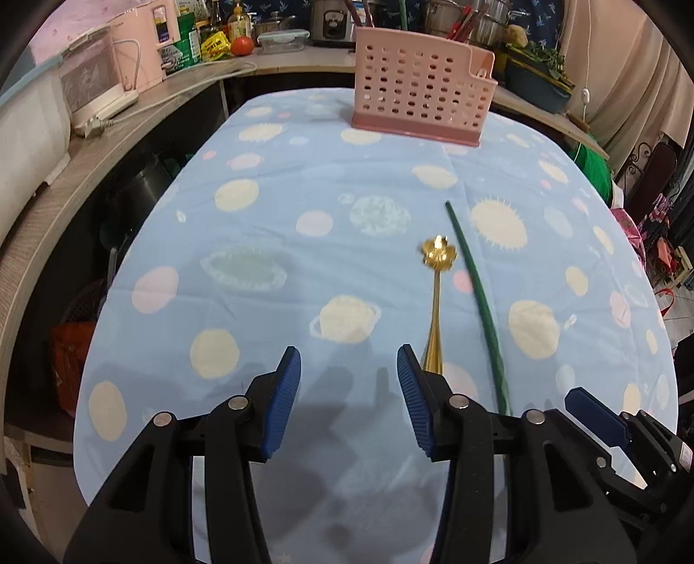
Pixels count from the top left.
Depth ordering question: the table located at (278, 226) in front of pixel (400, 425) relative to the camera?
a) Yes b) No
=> b
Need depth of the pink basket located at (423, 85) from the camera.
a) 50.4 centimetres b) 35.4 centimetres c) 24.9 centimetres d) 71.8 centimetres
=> c
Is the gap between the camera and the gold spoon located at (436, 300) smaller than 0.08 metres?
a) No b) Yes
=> a
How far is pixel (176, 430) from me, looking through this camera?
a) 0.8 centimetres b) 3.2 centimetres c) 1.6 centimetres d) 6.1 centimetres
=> d
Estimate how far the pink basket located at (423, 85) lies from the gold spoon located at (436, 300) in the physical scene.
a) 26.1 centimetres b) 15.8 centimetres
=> a
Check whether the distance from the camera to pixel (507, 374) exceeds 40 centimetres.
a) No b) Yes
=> a
